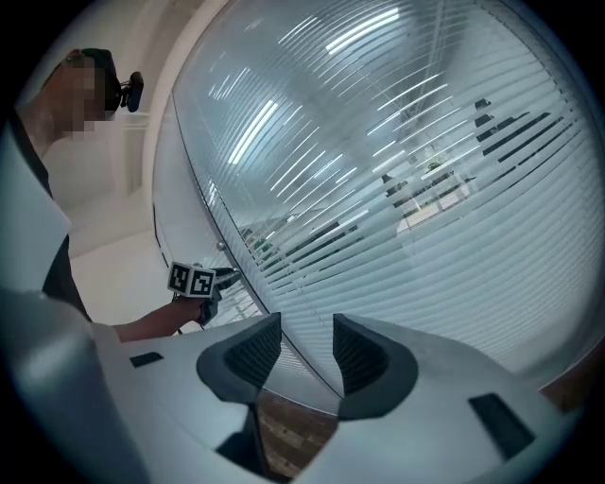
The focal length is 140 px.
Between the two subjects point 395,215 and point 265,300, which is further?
point 265,300

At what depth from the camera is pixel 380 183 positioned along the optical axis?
0.186m

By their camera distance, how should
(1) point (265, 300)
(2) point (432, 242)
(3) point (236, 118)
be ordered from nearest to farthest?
1. (2) point (432, 242)
2. (3) point (236, 118)
3. (1) point (265, 300)

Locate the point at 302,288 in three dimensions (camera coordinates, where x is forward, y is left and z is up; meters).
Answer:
(0.318, 0.003, -0.109)

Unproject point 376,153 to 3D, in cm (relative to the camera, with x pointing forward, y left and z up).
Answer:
(17.6, -10.6, 12.8)

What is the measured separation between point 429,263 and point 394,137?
0.195 metres

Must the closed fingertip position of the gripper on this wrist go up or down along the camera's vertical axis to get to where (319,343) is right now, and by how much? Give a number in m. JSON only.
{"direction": "down", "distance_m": 0.229}

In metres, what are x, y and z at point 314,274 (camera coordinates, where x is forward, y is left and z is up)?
(0.291, -0.021, -0.069)

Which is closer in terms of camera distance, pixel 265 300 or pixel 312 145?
pixel 312 145

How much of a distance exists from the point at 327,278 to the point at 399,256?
0.454 feet

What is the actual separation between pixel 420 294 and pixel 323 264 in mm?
183

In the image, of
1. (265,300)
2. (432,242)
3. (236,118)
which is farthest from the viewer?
(265,300)

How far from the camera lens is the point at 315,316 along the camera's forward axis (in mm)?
322

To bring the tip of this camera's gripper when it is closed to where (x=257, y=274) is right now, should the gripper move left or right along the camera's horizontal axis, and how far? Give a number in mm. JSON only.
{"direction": "left", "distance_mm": 123}

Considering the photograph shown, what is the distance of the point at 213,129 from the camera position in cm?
32.4

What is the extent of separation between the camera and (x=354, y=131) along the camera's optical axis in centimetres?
18.0

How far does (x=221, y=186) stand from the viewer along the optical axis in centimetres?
36.6

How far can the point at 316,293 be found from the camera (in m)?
0.303

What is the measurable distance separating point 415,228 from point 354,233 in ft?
0.313

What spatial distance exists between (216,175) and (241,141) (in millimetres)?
145

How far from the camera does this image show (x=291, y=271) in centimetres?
32.0

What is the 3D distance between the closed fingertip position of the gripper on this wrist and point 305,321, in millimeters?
285

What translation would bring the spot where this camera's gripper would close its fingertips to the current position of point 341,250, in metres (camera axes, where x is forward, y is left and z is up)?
(0.139, -0.073, 0.038)

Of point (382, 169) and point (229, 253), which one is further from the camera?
point (229, 253)

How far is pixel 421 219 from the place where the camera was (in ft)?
0.563

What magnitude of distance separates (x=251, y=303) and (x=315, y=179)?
16.66 inches

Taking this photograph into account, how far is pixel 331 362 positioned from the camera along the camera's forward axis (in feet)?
1.129
